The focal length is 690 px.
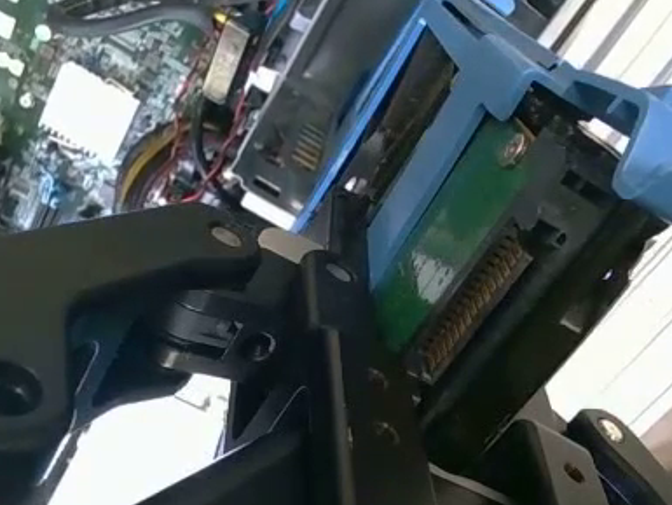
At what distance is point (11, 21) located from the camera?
382 millimetres

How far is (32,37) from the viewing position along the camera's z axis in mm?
386

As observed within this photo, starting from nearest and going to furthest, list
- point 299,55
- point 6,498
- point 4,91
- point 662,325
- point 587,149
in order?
point 6,498, point 587,149, point 299,55, point 4,91, point 662,325

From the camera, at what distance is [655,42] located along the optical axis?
383 millimetres

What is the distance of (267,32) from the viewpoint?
0.319 m

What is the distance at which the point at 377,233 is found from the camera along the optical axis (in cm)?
14.0

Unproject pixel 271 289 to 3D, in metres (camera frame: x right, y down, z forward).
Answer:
(-0.010, 0.006, 0.114)

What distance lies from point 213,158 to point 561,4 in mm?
186

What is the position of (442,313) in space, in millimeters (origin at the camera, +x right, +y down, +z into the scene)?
(17, 10, 109)

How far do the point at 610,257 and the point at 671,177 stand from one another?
0.017m

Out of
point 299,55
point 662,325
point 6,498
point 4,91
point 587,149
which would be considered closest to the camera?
point 6,498

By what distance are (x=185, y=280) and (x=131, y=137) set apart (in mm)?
326

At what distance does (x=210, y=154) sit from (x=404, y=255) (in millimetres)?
240

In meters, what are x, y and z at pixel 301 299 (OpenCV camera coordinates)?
(-0.005, 0.007, 0.107)

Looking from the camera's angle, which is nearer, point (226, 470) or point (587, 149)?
point (226, 470)

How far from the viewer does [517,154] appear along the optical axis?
0.351ft

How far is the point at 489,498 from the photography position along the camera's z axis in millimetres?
94

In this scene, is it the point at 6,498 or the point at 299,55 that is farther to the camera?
the point at 299,55

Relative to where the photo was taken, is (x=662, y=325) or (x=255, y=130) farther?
(x=662, y=325)

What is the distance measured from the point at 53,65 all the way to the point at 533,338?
1.189 ft

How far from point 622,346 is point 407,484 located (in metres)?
0.444

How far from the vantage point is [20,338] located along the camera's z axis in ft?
0.240

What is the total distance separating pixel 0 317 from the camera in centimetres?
7.4
